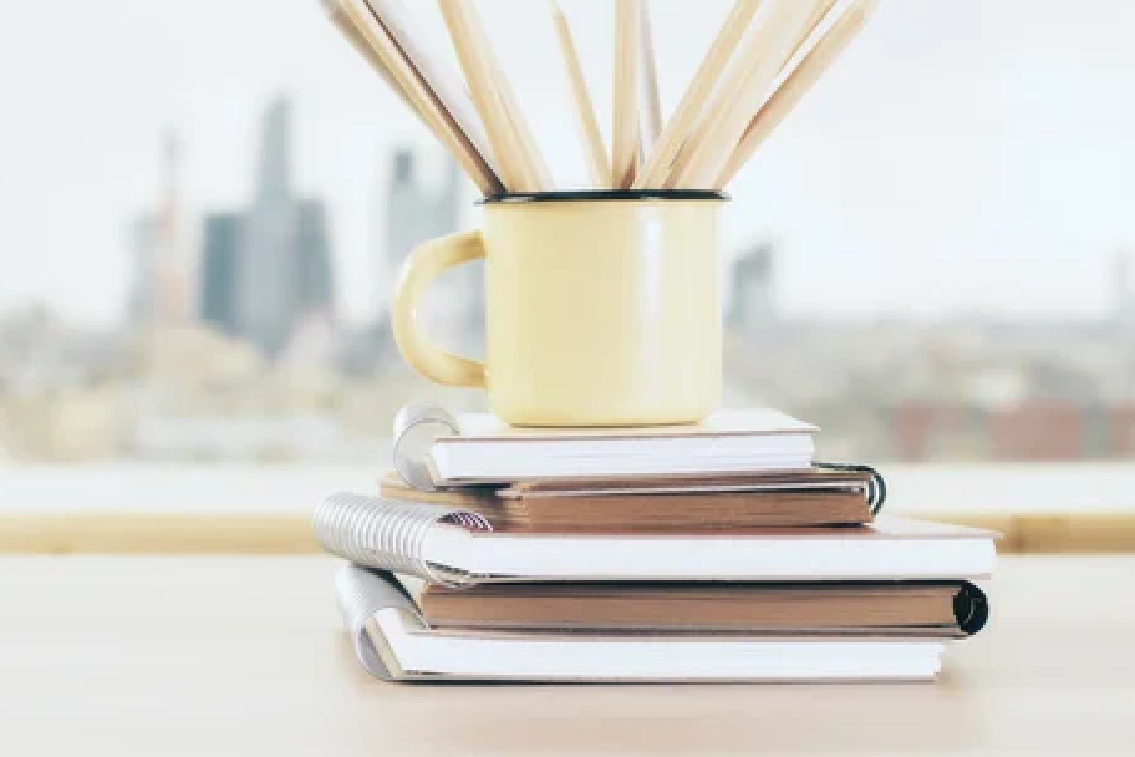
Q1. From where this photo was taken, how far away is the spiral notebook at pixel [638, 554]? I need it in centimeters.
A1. ~84.8cm

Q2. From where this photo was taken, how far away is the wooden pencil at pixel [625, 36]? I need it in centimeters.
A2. ~93.0cm

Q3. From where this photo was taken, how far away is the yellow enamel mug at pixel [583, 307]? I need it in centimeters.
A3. ~92.7cm

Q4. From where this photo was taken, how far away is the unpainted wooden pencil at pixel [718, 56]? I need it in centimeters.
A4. ~91.4cm

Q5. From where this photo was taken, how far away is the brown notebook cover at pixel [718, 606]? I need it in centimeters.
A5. ~85.4cm

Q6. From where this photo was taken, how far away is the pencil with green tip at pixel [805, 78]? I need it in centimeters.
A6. ~92.6cm

